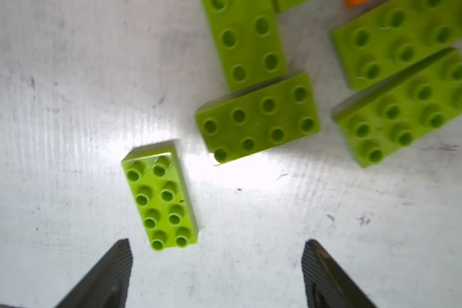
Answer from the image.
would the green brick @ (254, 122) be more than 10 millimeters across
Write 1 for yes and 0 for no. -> 1
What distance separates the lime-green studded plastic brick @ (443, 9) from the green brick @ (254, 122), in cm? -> 10.0
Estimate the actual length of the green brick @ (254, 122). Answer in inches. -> 2.4
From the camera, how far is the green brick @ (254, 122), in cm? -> 12.1
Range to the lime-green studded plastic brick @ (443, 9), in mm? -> 106
